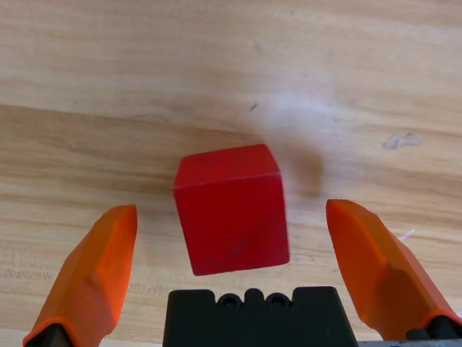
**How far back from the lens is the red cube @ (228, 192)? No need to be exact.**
Roughly 12cm.

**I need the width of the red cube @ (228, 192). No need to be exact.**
Roughly 4cm.

